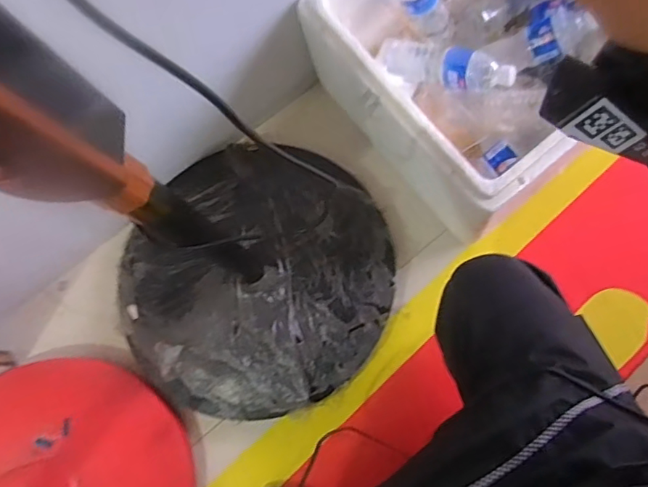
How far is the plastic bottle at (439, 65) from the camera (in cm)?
87.7
